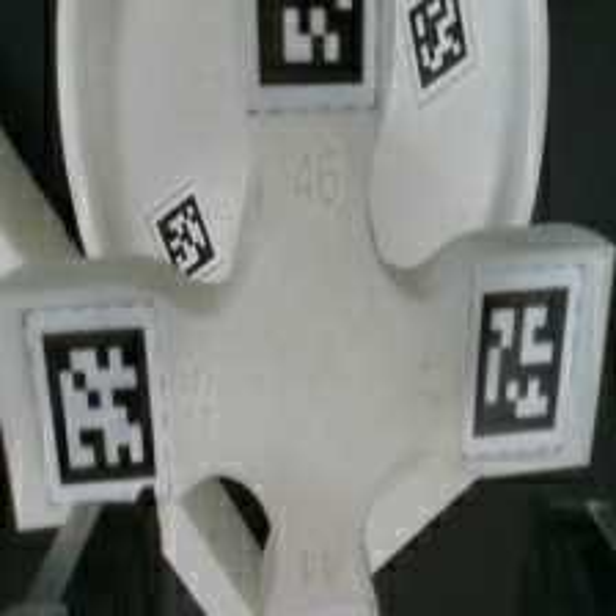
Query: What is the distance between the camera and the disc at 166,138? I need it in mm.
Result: It's 197 millimetres away.
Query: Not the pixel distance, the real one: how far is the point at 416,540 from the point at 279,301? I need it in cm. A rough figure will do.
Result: My estimate is 21 centimetres.
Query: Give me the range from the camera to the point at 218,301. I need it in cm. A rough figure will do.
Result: Close to 9 centimetres.
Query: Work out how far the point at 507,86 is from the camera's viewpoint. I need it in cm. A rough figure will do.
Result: Looks like 19 centimetres.
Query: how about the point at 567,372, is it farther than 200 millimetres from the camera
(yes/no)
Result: no
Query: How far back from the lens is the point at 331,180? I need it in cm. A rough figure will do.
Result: I'd estimate 8 centimetres.
